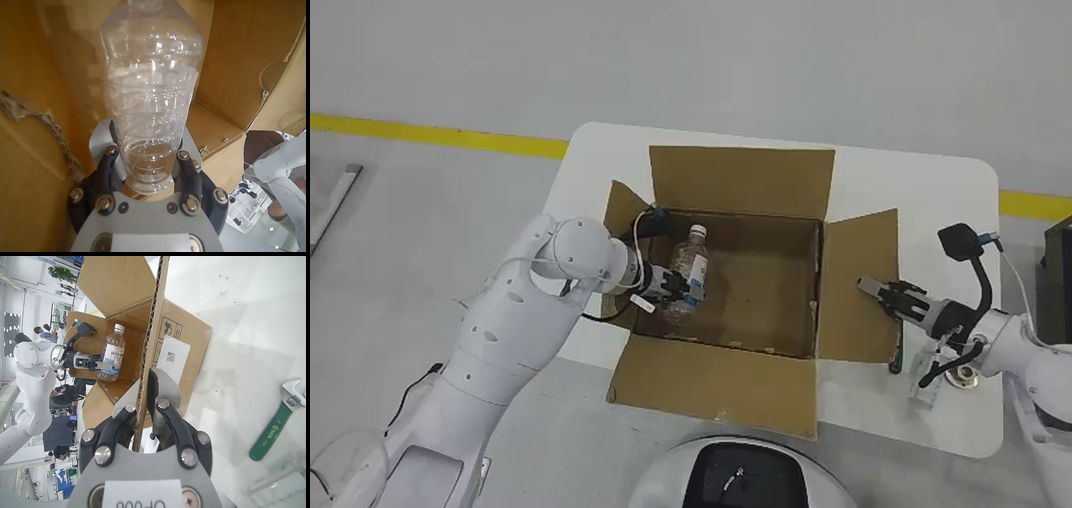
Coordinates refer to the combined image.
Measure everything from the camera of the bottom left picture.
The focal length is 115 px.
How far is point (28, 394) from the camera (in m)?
0.350
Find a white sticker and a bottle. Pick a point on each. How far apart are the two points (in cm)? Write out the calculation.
White sticker: pixel (173, 351), depth ≈ 18.2 cm
Bottle: pixel (112, 356), depth ≈ 35.0 cm
Offset across the image ≈ 15.2 cm
Depth offset = 35.0 - 18.2 = 16.8 cm
Total distance = √(offset across the image² + depth offset²) = √(15.2² + 16.8²) = 22.7 cm
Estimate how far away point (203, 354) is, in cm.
25.3
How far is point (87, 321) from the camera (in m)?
0.367
